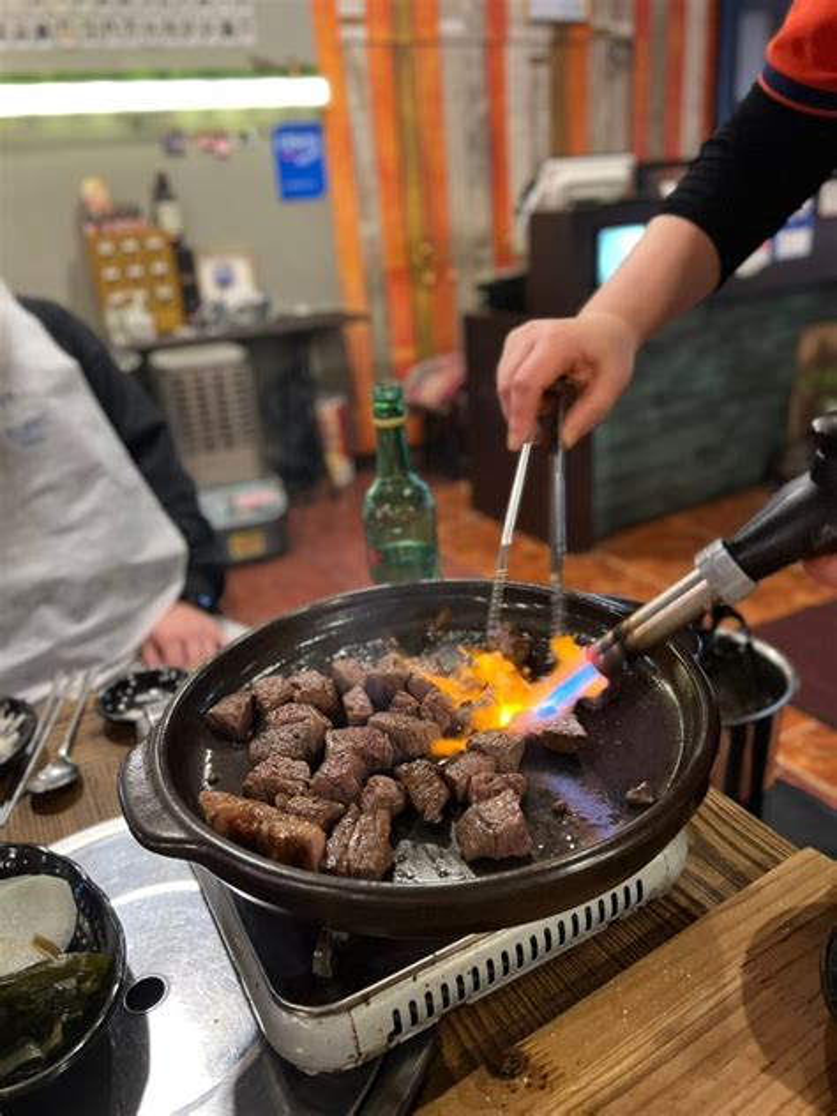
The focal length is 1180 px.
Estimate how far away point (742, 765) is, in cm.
117.5
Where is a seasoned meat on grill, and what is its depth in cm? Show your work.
Location: (265, 829)
Edges: (200, 800), (322, 855)
Size in pixels = sqrt((322 - 200)^2 + (855 - 800)^2) = 134 px
Actual size: about 7.3 cm
Depth = focal length * actual size / size in pixels = 1180 * 7.3 / 134 = 64.3 cm
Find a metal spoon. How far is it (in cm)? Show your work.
Location: (62, 758)
Edges: (46, 793), (92, 671)
Size in pixels = sqrt((92 - 46)^2 + (793 - 671)^2) = 130 px
Actual size: about 9.6 cm
Depth = focal length * actual size / size in pixels = 1180 * 9.6 / 130 = 87.1 cm
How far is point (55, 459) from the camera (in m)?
1.190
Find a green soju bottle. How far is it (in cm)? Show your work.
Location: (398, 502)
Edges: (387, 384), (405, 580)
Size in pixels = sqrt((405 - 387)^2 + (580 - 384)^2) = 197 px
Actual size: about 16.9 cm
Depth = focal length * actual size / size in pixels = 1180 * 16.9 / 197 = 101.2 cm
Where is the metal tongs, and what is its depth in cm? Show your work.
Location: (555, 512)
Edges: (490, 643), (558, 384)
Size in pixels = sqrt((558 - 490)^2 + (643 - 384)^2) = 268 px
Actual size: about 20.2 cm
Depth = focal length * actual size / size in pixels = 1180 * 20.2 / 268 = 88.9 cm
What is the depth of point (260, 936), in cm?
65.5
